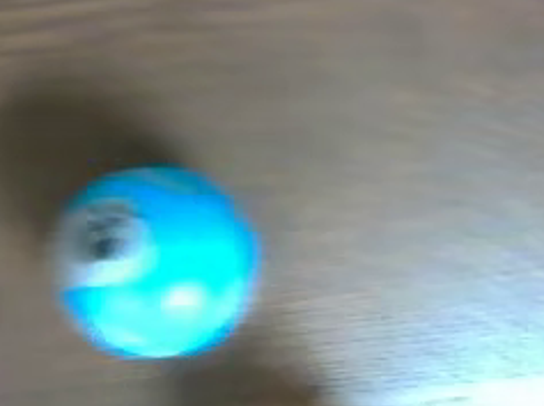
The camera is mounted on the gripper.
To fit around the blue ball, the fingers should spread two inches.
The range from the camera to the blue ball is eight inches.
